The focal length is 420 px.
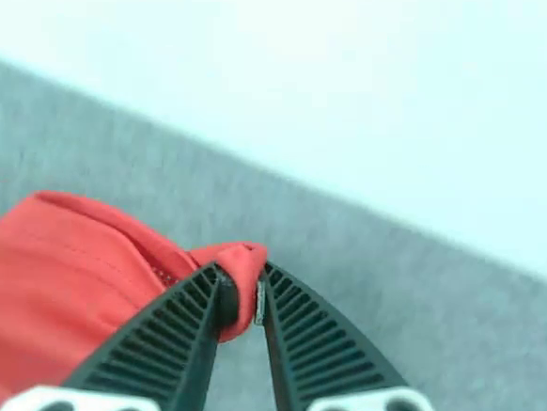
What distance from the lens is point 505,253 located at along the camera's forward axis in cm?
43.8

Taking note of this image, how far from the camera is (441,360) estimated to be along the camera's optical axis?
37.3cm

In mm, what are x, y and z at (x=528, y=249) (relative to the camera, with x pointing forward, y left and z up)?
(428, -257, -45)

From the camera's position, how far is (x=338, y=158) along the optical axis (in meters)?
0.403

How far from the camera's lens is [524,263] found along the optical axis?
442mm

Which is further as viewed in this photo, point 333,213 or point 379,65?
point 333,213

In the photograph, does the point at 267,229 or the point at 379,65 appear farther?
the point at 267,229

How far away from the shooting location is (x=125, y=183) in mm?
368

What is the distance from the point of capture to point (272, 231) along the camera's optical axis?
1.265 ft

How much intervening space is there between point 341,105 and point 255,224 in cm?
12.9

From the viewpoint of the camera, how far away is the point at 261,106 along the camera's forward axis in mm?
382

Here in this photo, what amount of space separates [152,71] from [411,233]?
0.962 ft

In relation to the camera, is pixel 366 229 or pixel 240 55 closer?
pixel 240 55

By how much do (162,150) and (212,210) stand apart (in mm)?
76

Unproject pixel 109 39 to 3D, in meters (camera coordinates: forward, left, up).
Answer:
(0.367, 0.142, 0.143)

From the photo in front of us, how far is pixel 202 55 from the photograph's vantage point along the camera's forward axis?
0.355m

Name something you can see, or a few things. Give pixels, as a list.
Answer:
- red shirt [69, 273]
